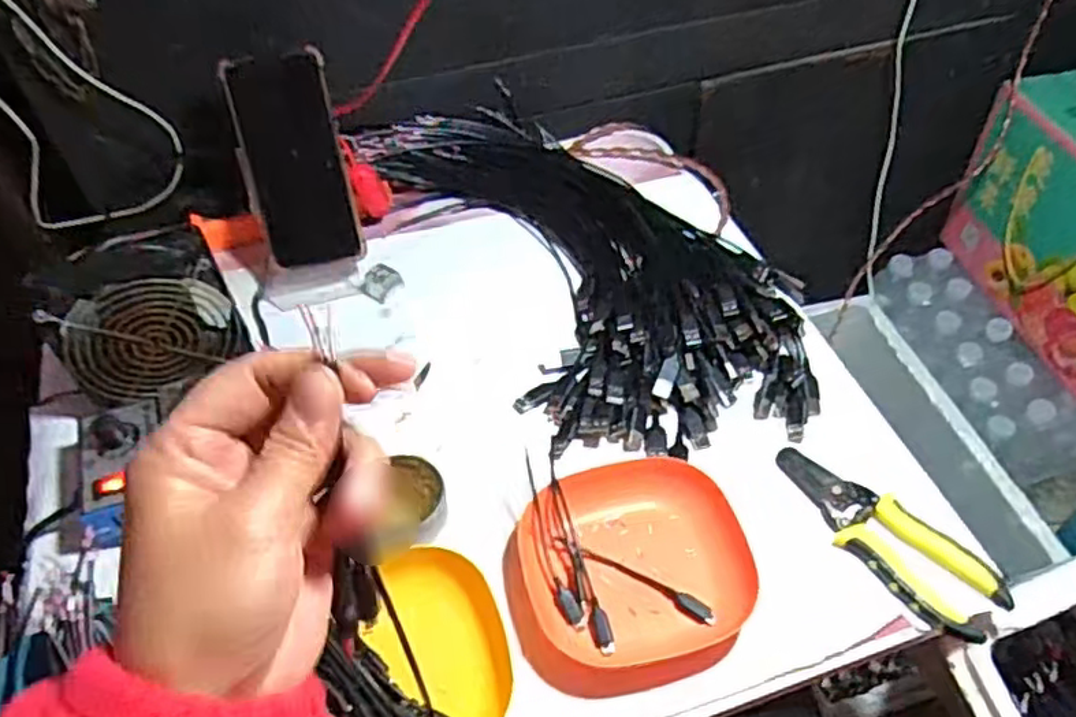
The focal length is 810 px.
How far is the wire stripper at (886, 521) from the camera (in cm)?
53.8
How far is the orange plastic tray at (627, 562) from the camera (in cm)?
52.1
